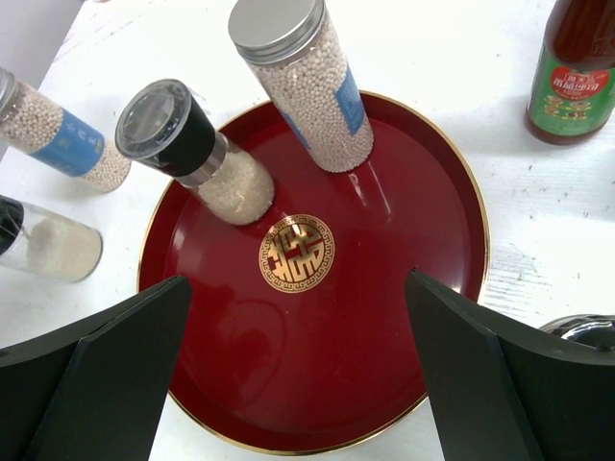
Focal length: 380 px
Operator: I want to know how far the surface at (x=18, y=355) is from the camera. Tell me briefly.
Robot: 7.3 cm, roughly.
Operator: Give me the range from the camera to the surface at (x=117, y=311). Tell me briefly.
Robot: It's 10.2 cm away.
Operator: What's the camera depth reading for the surface at (x=326, y=20)? Tell me briefly.
Robot: It's about 21.7 cm away.
Operator: The surface at (x=428, y=15) and the surface at (x=293, y=306): which is further from the camera? Tell me briefly.
Robot: The farther one is the surface at (x=428, y=15).
Operator: How far apart are the surface at (x=117, y=311) and the surface at (x=293, y=306) in real space, point to point? Tell me briefly.
Robot: Just about 21.6 cm.
Operator: How far does the camera sit from the surface at (x=539, y=203)? Tell me briefly.
Robot: Maybe 27.2 cm.
Operator: The surface at (x=348, y=214) — depth? Tell me briefly.
Robot: The depth is 32.1 cm.
